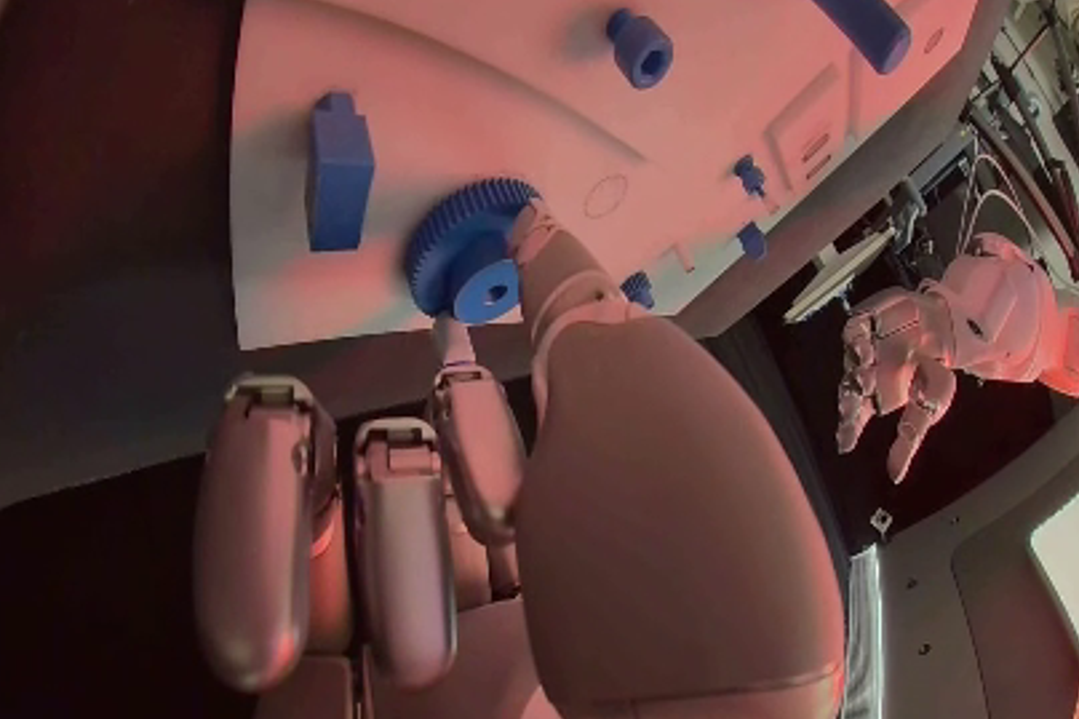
Between the blue block and the gear, the one more in the foreground is the blue block.
End to end, the blue block spans about 0.031 meters.
The 3D distance between the blue block and the gear comes to 0.062 meters.
